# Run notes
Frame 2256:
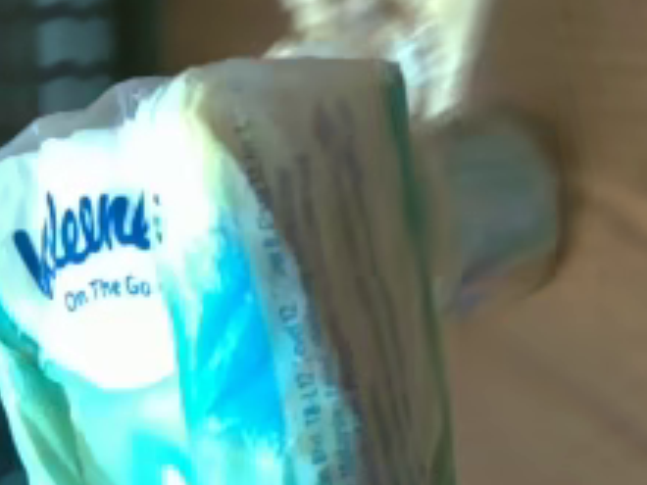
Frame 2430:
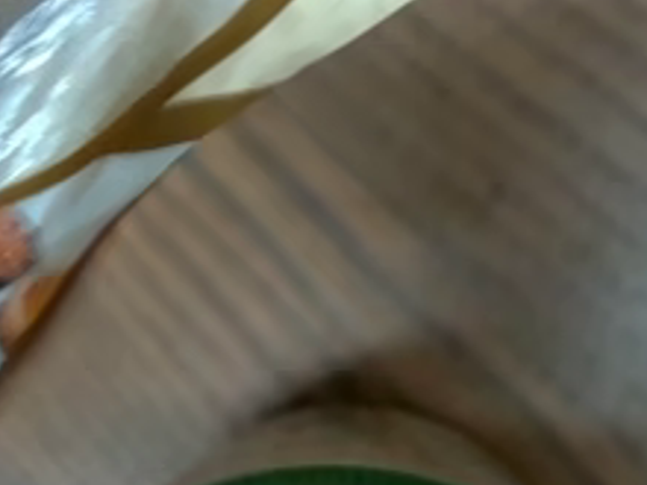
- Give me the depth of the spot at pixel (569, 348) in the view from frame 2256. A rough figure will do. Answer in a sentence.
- From the lens, the spot at pixel (569, 348) in the view from frame 2256 is about 332 millimeters away.
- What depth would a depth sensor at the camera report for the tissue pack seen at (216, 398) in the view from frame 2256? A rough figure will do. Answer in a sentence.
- The range from the camera to the tissue pack seen at (216, 398) in the view from frame 2256 is 86 millimeters.
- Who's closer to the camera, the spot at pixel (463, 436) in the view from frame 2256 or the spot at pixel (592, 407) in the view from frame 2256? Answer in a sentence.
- Comparing the spot at pixel (463, 436) in the view from frame 2256 and the spot at pixel (592, 407) in the view from frame 2256, the smaller distance from the camera belongs to the spot at pixel (592, 407) in the view from frame 2256.
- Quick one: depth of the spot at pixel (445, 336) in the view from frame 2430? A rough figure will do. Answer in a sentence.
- The photo places the spot at pixel (445, 336) in the view from frame 2430 at a depth of 149 millimeters.
